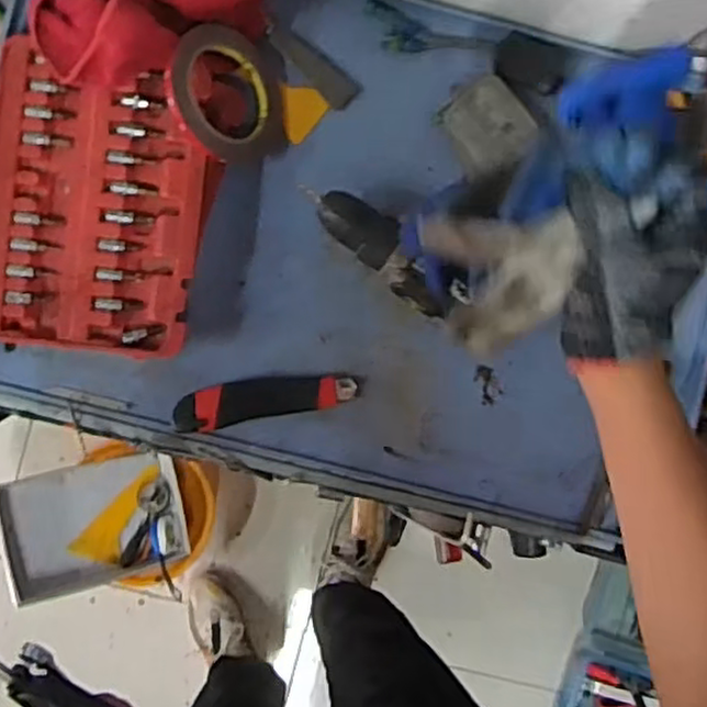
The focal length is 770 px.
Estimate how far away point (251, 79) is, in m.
0.637
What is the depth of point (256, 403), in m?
0.667
